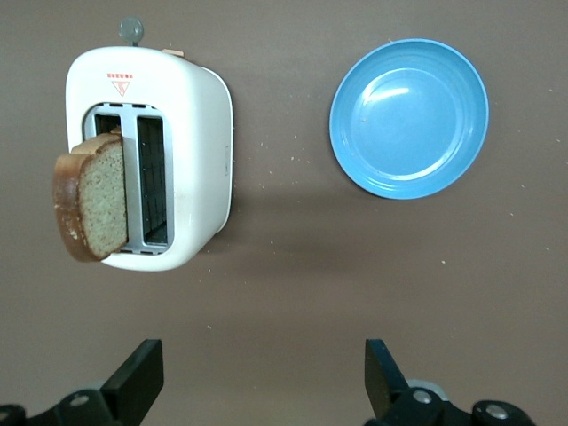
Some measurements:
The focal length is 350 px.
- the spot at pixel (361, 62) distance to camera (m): 0.420
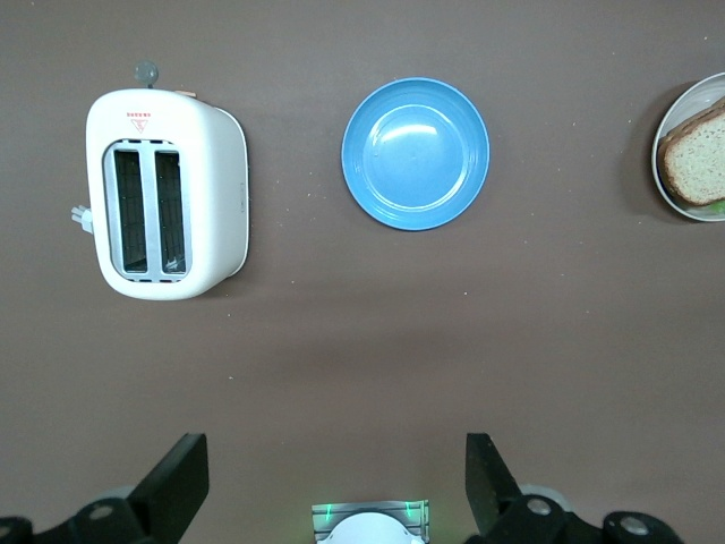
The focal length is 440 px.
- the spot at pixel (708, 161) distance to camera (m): 0.606
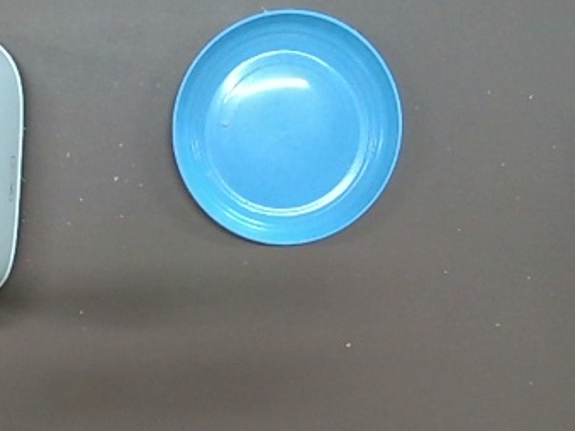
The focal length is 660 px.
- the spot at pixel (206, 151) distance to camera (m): 0.585
